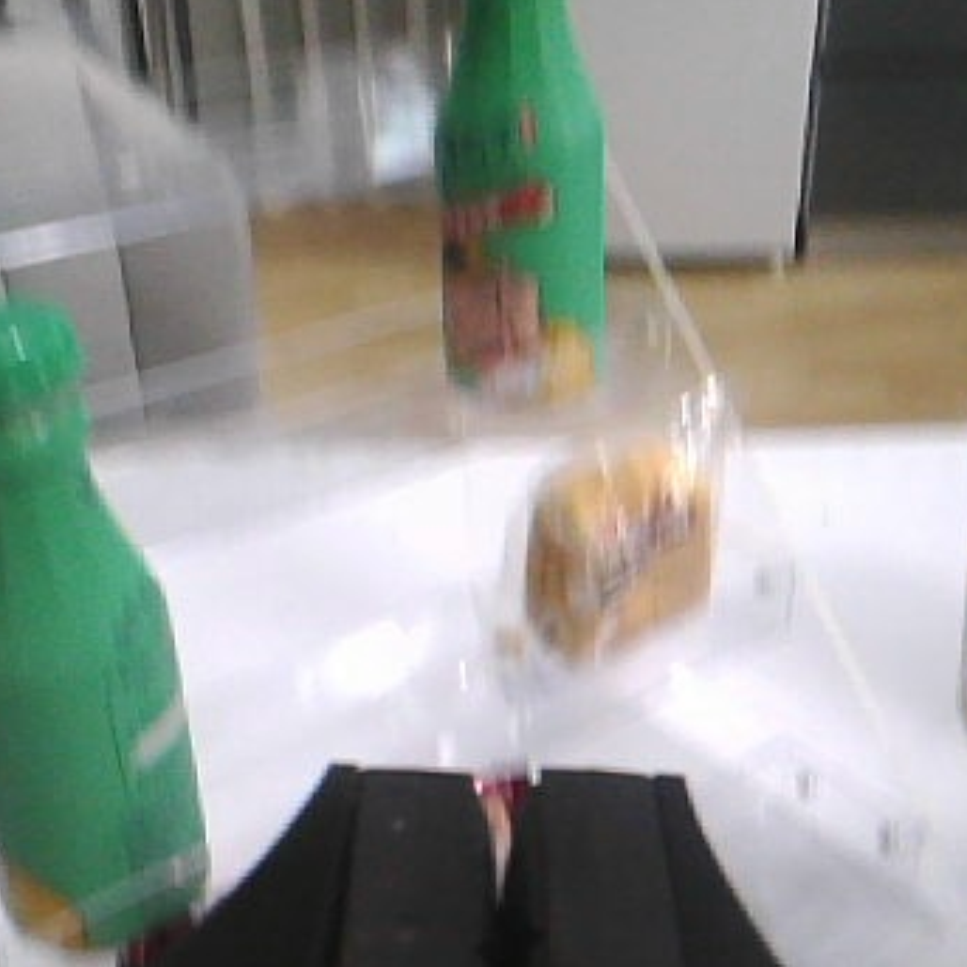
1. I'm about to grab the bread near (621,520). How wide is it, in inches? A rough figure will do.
3 inches
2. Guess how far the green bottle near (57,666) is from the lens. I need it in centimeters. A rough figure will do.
38 centimeters
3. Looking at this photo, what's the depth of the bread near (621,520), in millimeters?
515 millimeters
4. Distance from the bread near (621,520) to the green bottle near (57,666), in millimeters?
220 millimeters
